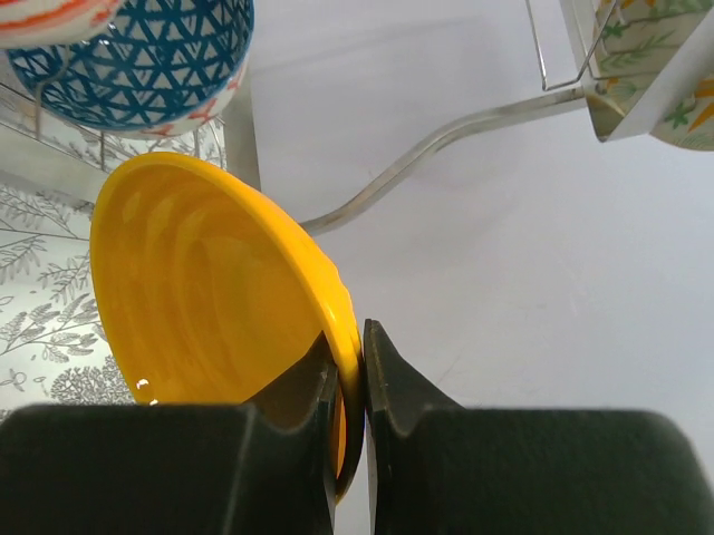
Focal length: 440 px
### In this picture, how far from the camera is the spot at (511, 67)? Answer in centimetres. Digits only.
49.4

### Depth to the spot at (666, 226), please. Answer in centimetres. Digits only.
43.7

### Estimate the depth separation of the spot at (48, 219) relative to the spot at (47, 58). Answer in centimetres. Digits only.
5.5

